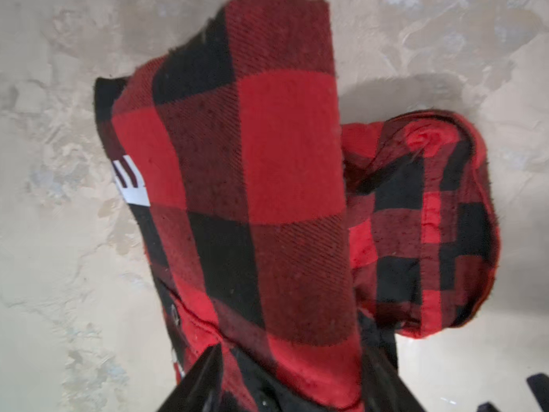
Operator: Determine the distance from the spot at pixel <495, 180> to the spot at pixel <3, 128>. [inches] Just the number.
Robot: 16.8
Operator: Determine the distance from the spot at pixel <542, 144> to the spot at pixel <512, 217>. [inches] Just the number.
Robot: 2.0
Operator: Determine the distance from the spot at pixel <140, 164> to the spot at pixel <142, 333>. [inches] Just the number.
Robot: 10.0
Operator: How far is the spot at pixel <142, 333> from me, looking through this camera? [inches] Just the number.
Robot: 11.6
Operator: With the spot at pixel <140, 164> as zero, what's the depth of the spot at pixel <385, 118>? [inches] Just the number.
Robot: 3.4
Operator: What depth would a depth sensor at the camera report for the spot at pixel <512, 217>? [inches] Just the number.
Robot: 7.4
